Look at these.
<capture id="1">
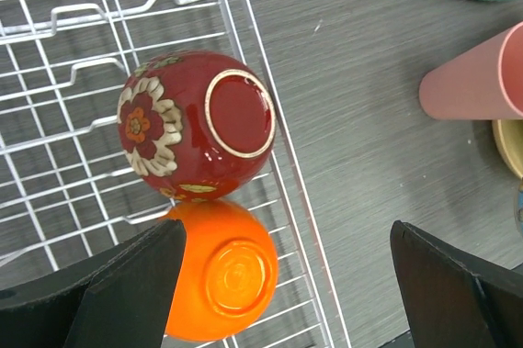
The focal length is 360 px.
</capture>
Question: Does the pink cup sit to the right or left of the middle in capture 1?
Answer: right

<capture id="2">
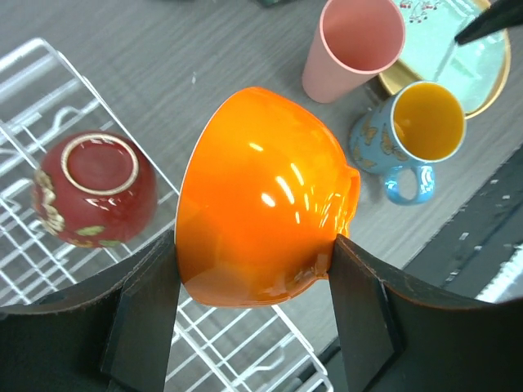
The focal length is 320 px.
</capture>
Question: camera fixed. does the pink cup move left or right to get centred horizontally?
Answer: left

